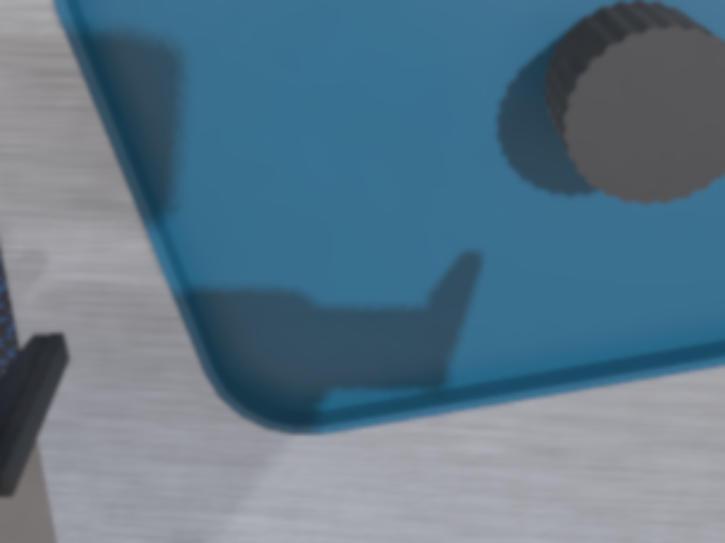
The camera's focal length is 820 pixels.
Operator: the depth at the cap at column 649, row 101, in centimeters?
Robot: 16.5 centimetres
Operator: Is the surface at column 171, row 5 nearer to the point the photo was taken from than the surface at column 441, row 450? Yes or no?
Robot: yes
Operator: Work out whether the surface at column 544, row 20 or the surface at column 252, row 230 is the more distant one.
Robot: the surface at column 252, row 230
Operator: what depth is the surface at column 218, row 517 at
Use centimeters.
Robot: 26.9 centimetres
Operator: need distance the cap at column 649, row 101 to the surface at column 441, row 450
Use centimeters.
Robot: 12.7 centimetres
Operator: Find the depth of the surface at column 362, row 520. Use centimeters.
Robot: 26.6 centimetres
